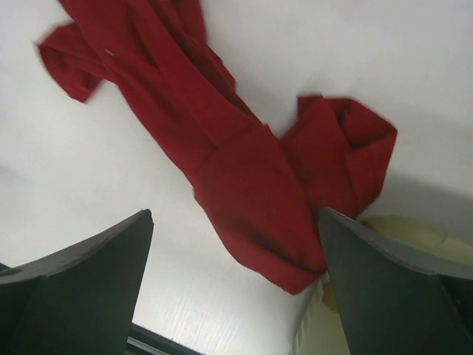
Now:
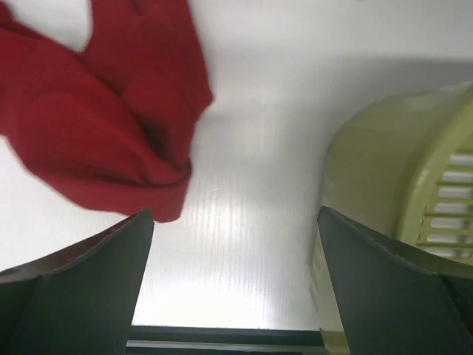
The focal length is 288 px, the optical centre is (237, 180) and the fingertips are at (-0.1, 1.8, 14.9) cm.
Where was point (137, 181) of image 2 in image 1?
[292, 260]
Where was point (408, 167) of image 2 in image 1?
out of view
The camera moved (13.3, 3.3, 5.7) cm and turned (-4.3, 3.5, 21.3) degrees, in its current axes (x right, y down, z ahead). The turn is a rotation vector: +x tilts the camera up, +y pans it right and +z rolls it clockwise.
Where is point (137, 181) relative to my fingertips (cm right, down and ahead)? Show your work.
Match in image 1: (292, 260)
Lens distortion: small
Without the rotation = (292, 260) rotated by (4.3, -3.5, -21.3) degrees = (294, 215)
Parallax in x = 294 - 137 = 157 px
Pixels from centre = 294 - 237 = 57 px
Depth = (focal length · move right - pixels from centre · move ahead) / parallax = (288 · 13.3 - 57 · 5.7) / 157 = (3830.4 - 324.9) / 157 = 3505.5 / 157 = 22.3 cm
Right of the camera = (x - centre x) · depth / focal length = (137 - 237) · 22.3 / 288 = -7.7 cm
Down from the camera = (y - centre y) · depth / focal length = (181 - 180) · 22.3 / 288 = 0.1 cm
From the fingertips = (right, down, depth) - fingertips = (-7.7, 0.1, 22.3) - (-0.1, 1.8, 14.9) = (-7.6, -1.7, 7.4) cm
Between the fingers? no
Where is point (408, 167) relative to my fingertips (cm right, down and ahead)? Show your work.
Match in image 1: out of view, so can't triangulate
Depth ≈ 13.7 cm
Right of the camera = (x - centre x) · depth / focal length = (408 - 237) · 13.7 / 288 = 8.1 cm
Down from the camera = (y - centre y) · depth / focal length = (167 - 180) · 13.7 / 288 = -0.6 cm
From the fingertips = (right, down, depth) - fingertips = (8.1, -0.6, 13.7) - (-0.1, 1.8, 14.9) = (8.2, -2.4, -1.2) cm
Between the fingers? no
